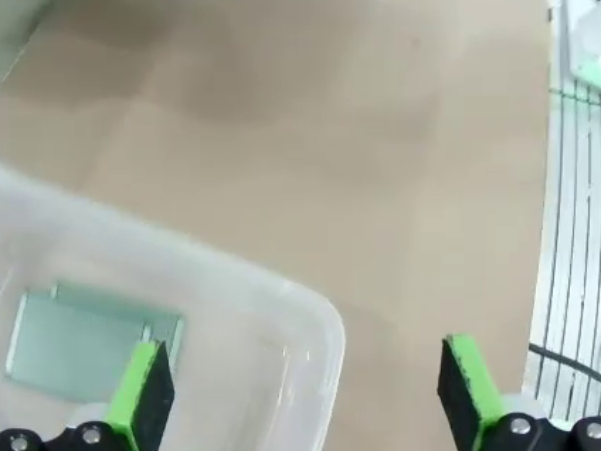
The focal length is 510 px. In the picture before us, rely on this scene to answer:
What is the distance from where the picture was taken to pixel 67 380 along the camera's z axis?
0.383m

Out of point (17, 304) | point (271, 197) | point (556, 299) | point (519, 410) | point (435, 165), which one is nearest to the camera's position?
point (519, 410)

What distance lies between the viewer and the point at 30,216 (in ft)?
1.242

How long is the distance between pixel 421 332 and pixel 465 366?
337mm

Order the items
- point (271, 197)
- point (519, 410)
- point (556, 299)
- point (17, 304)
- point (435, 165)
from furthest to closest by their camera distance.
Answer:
point (556, 299)
point (435, 165)
point (271, 197)
point (17, 304)
point (519, 410)

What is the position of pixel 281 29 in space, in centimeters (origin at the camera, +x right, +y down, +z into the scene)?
(-2.2, -21.6, 53.6)

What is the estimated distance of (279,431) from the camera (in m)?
0.401

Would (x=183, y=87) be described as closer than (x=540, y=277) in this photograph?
Yes

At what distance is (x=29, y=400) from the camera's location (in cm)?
37.1

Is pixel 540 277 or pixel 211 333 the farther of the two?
pixel 540 277

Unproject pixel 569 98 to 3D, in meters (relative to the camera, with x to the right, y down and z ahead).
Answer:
(0.460, -0.211, 0.772)

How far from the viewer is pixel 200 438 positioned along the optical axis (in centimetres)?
39.0

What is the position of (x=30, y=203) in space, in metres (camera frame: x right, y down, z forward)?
(-0.205, -0.014, 0.350)

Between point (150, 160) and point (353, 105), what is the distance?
214mm

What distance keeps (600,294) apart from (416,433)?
1.377 feet

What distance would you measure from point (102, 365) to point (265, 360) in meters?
0.137

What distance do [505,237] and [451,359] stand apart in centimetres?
40.4

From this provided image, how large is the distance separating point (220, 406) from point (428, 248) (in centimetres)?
24.2

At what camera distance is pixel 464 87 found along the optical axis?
557 millimetres

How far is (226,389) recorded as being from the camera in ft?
1.337

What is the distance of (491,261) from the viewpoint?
1.611 feet

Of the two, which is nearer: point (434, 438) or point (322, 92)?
point (434, 438)

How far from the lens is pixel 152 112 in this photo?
18.73 inches
